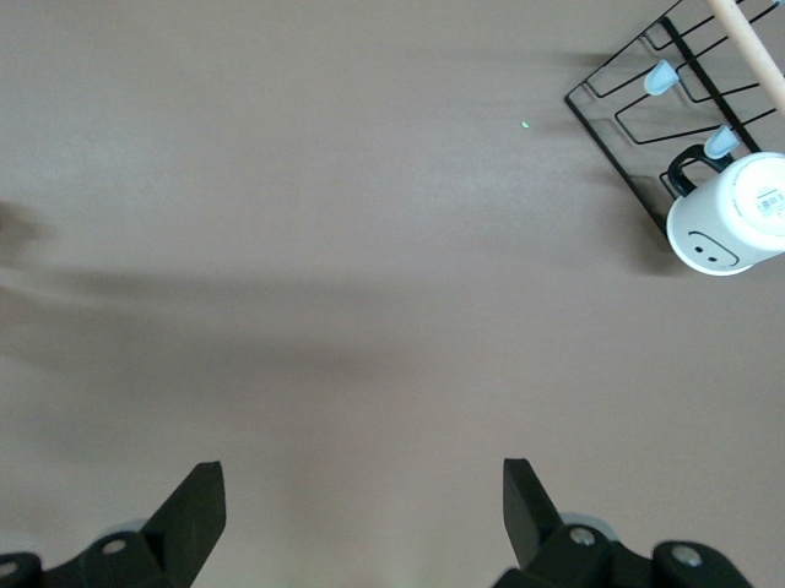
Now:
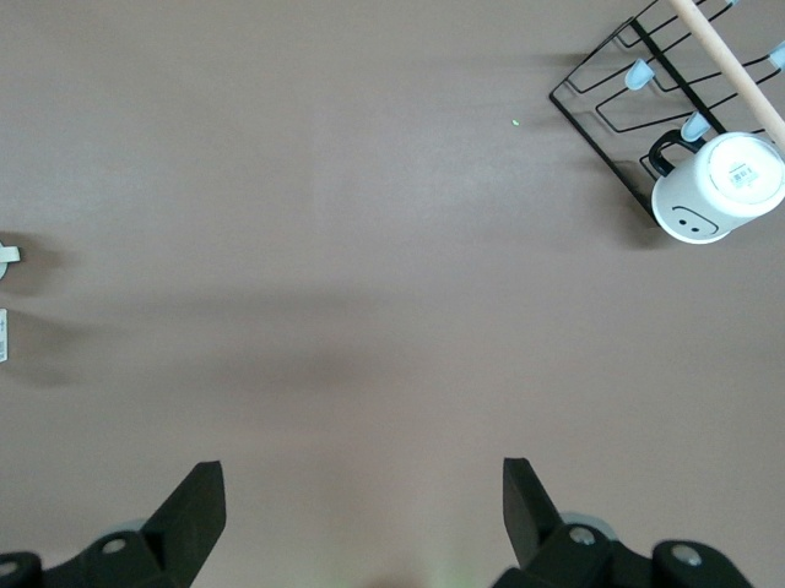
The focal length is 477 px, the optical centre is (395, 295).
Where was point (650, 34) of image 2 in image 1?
[683, 36]
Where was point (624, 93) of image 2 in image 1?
[646, 100]
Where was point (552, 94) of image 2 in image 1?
[568, 97]
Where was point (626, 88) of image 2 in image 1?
[647, 94]
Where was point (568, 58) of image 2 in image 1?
[589, 58]
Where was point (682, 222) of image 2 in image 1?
[698, 249]
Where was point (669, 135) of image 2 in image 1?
[692, 150]
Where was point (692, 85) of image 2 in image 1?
[726, 96]
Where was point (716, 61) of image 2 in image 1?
[754, 68]
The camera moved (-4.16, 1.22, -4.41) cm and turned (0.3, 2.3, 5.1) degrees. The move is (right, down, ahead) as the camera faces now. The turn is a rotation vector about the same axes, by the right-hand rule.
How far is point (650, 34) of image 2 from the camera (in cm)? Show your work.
Match in image 1: (683, 36)
Lens distortion: small
With the camera's turn undone = (683, 36) rotated by (-0.3, -2.3, -5.1) degrees = (634, 22)
Disparity in x = 634 − 650 = -16 px
Pixels from centre = 634 − 395 = 239 px
Depth = (focal length × move right − pixels from centre × move ahead) ÷ disparity = (477 × (-4.16) − 239 × (-4.41)) ÷ (-16) = (-1984.32 − (-1053.99)) ÷ (-16) = -930.33 ÷ (-16) = 58.1 cm
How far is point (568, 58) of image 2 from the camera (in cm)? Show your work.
Match in image 1: (589, 58)
Lens distortion: small
With the camera's turn undone = (589, 58) rotated by (-0.3, -2.3, -5.1) degrees = (545, 49)
Disparity in x = 545 − 568 = -23 px
Pixels from centre = 545 − 395 = 150 px
Depth = (focal length × move right − pixels from centre × move ahead) ÷ disparity = (477 × (-4.16) − 150 × (-4.41)) ÷ (-23) = (-1984.32 − (-661.5)) ÷ (-23) = -1322.82 ÷ (-23) = 57.5 cm
